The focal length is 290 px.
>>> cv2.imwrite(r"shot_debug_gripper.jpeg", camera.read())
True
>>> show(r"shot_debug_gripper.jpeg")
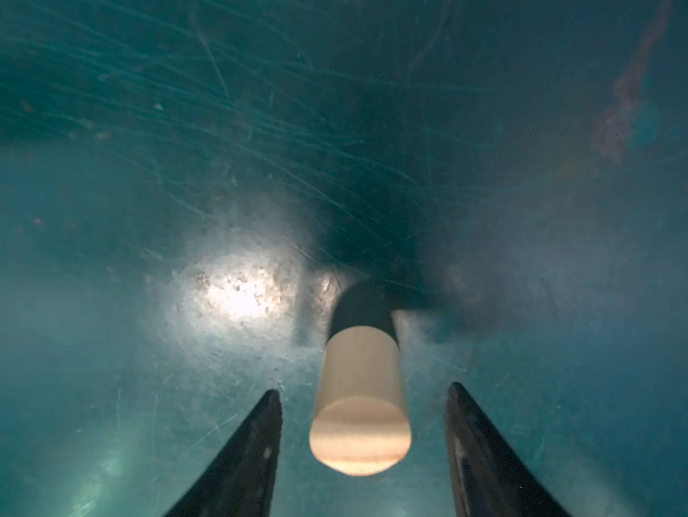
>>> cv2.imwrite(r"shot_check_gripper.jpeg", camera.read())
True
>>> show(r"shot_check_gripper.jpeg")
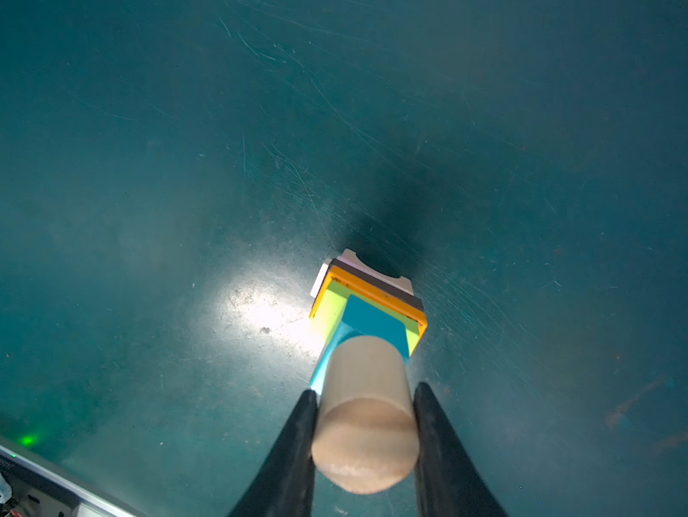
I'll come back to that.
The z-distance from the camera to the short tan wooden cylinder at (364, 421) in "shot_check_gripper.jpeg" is 7 centimetres.
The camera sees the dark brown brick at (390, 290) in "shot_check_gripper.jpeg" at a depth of 17 centimetres.
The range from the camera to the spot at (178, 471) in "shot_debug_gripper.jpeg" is 15 centimetres.
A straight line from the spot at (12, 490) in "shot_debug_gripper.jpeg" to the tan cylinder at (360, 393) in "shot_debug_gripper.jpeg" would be 20 centimetres long.
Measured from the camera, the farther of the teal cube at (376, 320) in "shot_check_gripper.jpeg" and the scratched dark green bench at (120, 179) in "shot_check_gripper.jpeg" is the scratched dark green bench.
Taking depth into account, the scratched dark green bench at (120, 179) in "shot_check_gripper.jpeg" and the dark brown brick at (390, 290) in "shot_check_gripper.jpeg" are 25 centimetres apart.
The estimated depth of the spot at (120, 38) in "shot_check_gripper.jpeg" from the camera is 22 centimetres.
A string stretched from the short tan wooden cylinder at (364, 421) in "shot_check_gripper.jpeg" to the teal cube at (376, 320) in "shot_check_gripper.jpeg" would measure 5 centimetres.
